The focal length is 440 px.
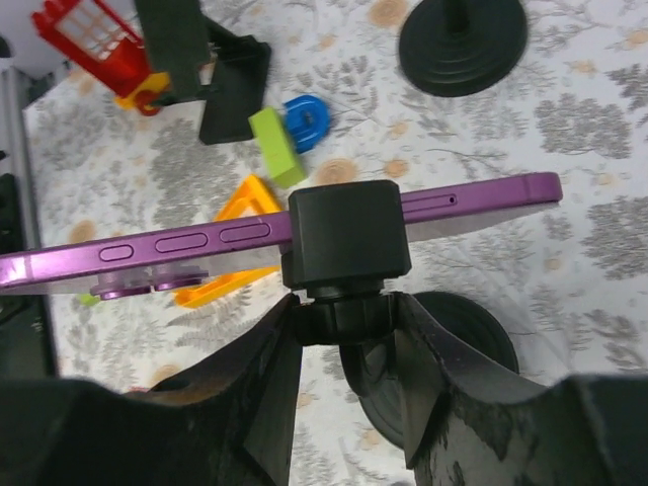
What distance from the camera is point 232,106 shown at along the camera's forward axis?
459 millimetres

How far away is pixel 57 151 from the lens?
1.866 feet

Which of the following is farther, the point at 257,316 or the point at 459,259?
the point at 257,316

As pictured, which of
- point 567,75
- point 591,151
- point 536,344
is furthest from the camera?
point 567,75

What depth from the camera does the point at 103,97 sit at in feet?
1.859

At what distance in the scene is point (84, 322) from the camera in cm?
45.7

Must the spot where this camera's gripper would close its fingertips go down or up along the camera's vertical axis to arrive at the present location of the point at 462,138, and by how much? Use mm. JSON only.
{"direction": "up", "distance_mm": 106}

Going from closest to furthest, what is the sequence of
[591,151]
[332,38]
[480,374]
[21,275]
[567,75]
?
[480,374] → [21,275] → [591,151] → [567,75] → [332,38]

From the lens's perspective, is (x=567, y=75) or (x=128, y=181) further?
(x=128, y=181)

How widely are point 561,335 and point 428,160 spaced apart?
0.168 m

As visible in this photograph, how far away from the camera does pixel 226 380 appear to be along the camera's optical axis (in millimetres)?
76

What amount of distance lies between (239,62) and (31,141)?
32.5 cm

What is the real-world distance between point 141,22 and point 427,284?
0.332 metres

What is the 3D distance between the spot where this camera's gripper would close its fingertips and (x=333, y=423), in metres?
0.209

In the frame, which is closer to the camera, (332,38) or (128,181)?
(332,38)

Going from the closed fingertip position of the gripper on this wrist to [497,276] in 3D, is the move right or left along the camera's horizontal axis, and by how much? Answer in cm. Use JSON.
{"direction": "right", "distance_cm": 11.7}

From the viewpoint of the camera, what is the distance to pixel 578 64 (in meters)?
0.334

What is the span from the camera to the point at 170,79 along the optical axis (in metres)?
0.403

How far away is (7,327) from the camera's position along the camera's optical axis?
49.8 centimetres

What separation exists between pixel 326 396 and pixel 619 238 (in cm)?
23.7

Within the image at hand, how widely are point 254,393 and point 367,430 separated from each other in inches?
10.27

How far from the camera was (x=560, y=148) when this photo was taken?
31.9 cm

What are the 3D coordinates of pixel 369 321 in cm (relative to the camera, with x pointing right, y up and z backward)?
(1.3, -2.3, -12.6)

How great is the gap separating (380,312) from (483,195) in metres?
0.044

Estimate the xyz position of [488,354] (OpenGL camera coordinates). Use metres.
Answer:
(0.108, -0.073, -0.278)

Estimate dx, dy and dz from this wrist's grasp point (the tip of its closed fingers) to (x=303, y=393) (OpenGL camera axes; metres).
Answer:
(-0.024, -0.097, -0.192)

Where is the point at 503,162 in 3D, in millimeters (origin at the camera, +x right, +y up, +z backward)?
(140, 63, -333)
